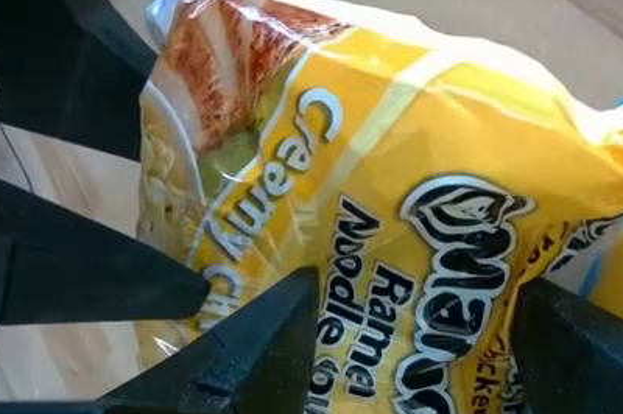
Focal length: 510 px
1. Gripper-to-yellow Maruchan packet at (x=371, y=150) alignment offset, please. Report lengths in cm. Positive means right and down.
-1.1, -3.6
